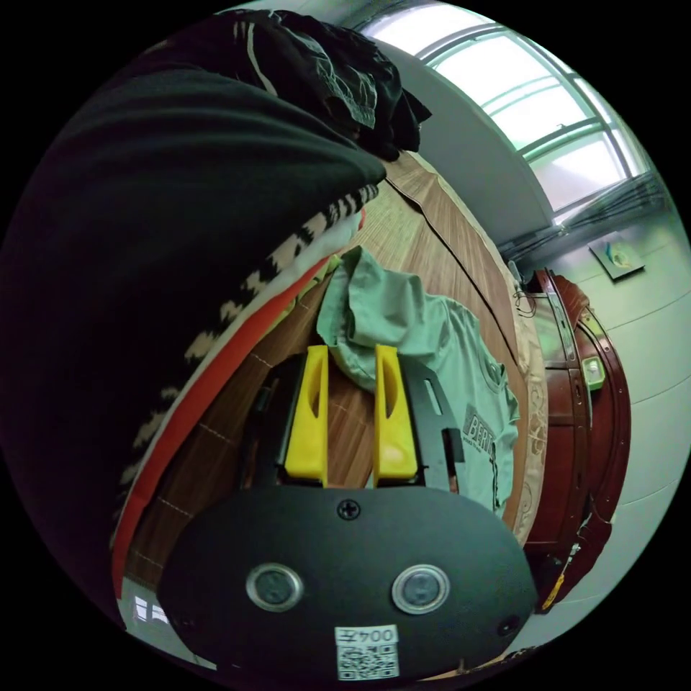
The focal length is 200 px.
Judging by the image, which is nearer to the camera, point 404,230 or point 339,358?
point 339,358

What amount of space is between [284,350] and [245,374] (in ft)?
0.13

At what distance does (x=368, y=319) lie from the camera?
211 mm

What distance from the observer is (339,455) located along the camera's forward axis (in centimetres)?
17.3

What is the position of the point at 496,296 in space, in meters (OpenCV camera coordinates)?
(0.604, -0.223, 0.675)

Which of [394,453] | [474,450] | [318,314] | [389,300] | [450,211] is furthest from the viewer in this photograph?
[450,211]

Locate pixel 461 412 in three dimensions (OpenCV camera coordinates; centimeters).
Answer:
(20.1, 10.6, 31.4)

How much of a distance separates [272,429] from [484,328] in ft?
1.90

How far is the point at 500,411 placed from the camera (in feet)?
1.40

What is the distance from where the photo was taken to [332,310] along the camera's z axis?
0.665 feet

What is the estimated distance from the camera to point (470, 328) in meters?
0.39

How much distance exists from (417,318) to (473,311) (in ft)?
1.01

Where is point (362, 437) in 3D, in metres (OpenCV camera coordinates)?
(0.015, 0.085, 0.192)

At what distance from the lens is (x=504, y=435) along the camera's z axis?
405 millimetres

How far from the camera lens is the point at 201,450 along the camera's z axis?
0.376ft

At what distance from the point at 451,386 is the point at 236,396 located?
30.6cm

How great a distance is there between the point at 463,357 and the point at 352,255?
280 millimetres

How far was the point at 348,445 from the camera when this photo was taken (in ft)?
0.60

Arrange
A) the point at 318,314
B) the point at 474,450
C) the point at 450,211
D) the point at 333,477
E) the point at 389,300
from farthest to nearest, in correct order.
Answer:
the point at 450,211 → the point at 474,450 → the point at 389,300 → the point at 318,314 → the point at 333,477

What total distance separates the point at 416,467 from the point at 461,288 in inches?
19.66

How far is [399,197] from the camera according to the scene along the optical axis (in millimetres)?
394

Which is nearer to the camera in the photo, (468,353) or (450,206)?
(468,353)

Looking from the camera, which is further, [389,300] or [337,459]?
[389,300]
